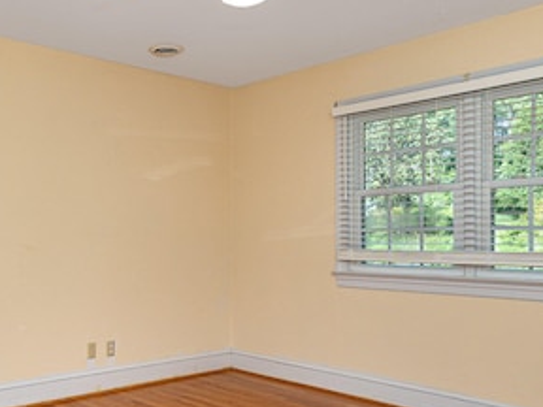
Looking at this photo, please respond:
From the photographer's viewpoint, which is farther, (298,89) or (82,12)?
(298,89)

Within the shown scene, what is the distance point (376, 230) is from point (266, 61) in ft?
4.89

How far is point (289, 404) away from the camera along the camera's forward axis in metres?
4.35

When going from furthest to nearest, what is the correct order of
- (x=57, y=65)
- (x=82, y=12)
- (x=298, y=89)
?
(x=298, y=89) → (x=57, y=65) → (x=82, y=12)

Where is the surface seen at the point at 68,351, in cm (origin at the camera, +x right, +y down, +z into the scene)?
(-145, 106, 418)

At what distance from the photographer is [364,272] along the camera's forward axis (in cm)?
460

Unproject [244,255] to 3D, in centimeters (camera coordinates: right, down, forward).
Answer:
(-26, 45, 539)

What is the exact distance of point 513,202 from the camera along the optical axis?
13.2ft

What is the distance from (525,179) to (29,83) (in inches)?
125

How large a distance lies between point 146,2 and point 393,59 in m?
1.87

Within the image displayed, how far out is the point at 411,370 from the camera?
4.35 m

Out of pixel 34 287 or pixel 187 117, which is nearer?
pixel 34 287

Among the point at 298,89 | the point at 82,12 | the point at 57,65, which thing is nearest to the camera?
the point at 82,12

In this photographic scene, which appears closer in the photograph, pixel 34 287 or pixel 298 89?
pixel 34 287

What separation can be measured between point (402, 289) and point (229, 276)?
5.31 feet

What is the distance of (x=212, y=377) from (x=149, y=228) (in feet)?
4.44

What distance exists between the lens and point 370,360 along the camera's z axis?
14.9 feet

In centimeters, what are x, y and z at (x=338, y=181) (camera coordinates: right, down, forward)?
(46, -15, 477)

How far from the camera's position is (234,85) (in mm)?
5462

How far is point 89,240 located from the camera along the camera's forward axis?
4.38 m

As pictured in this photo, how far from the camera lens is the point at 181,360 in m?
4.97

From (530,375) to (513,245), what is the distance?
759 millimetres

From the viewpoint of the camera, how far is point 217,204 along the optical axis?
5.41 metres
